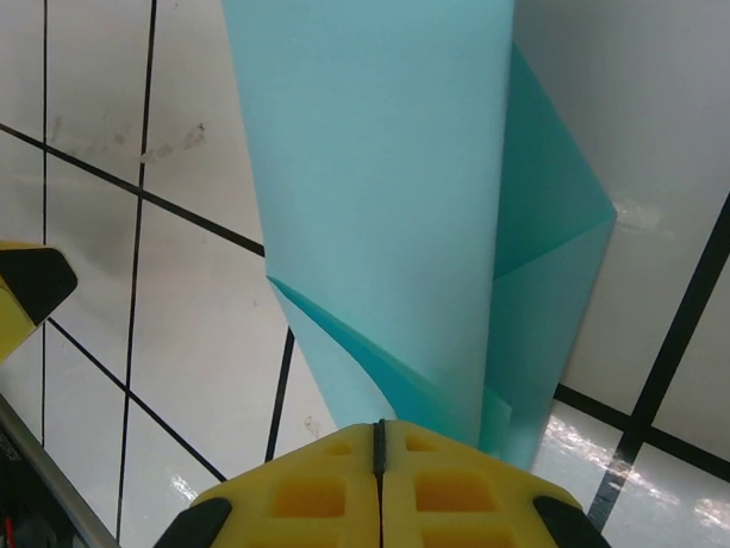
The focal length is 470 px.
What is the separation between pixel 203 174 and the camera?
0.177 meters

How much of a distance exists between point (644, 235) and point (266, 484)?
8.5cm

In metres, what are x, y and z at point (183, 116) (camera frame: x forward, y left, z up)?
(0.180, 0.069, 0.060)

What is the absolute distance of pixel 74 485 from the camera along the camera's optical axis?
0.962 feet

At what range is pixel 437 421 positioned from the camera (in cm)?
12.0

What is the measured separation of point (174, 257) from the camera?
0.195 meters

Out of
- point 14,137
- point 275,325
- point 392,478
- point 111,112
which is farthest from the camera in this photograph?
point 14,137

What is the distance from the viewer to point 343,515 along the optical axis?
60 millimetres

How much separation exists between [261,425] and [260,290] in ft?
0.170

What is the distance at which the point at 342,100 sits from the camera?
0.112 meters

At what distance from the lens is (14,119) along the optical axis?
27.8cm

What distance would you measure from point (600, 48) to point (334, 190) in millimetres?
67

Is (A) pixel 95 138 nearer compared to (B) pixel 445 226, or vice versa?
(B) pixel 445 226

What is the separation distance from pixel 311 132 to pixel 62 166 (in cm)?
19.4

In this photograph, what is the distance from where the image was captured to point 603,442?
10.4 cm

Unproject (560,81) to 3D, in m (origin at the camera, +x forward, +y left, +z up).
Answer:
(0.100, -0.042, 0.041)

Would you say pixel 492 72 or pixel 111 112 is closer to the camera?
pixel 492 72
